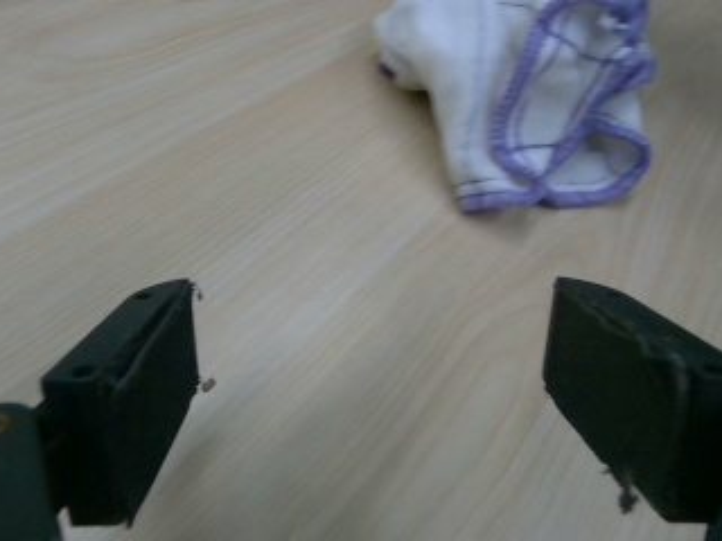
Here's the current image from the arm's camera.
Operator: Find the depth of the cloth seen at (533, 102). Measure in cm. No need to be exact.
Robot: Measured from the camera, the cloth seen at (533, 102) is 18cm away.
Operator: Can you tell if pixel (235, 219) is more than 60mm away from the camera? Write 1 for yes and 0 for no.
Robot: 1
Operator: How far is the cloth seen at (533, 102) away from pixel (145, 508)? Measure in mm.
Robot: The segment joining the cloth seen at (533, 102) and pixel (145, 508) has a length of 171mm.
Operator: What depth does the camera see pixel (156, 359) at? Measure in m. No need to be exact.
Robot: Looking through the camera, pixel (156, 359) is about 0.07m away.
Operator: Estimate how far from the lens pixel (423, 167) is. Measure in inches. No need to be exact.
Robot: From the lens, pixel (423, 167) is about 7in away.
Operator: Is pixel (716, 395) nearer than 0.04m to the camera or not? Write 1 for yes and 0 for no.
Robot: 0
